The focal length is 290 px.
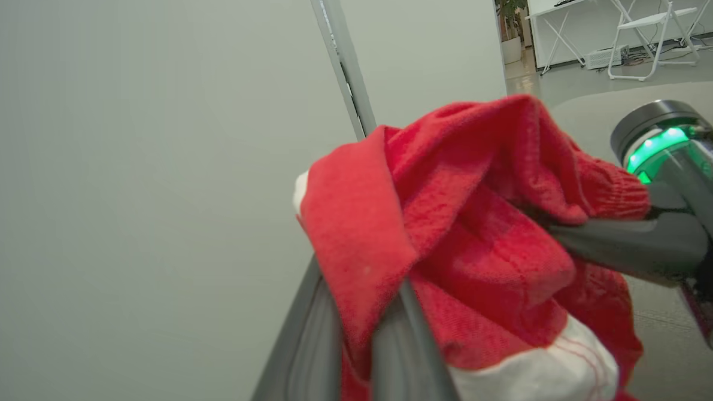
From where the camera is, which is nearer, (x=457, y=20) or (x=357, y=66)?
(x=357, y=66)

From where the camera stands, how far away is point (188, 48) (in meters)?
0.428

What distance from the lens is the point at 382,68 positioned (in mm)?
748

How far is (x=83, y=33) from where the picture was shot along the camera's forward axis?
1.106 feet

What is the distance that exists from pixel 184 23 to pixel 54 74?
0.616ft

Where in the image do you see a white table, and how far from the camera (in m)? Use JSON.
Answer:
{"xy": [545, 12], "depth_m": 3.099}

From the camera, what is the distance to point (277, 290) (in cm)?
58.5

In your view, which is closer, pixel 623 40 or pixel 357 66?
pixel 357 66

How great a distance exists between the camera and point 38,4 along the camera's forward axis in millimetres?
301

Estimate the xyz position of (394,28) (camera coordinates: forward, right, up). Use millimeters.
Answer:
(768, 106, 470)

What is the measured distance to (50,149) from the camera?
331 mm

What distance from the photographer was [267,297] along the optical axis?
0.569 meters

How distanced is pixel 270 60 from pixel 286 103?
0.083 m

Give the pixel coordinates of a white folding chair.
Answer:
(649, 18)

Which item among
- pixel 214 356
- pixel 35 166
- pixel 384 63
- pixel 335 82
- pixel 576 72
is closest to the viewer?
pixel 35 166

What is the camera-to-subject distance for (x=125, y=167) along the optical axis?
0.391 metres

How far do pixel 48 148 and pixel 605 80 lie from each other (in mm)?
3661

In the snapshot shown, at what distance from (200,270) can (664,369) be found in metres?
0.644

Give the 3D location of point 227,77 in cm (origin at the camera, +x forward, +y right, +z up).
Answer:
(47.9, -22.0, 21.2)

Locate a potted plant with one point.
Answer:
[507,2]
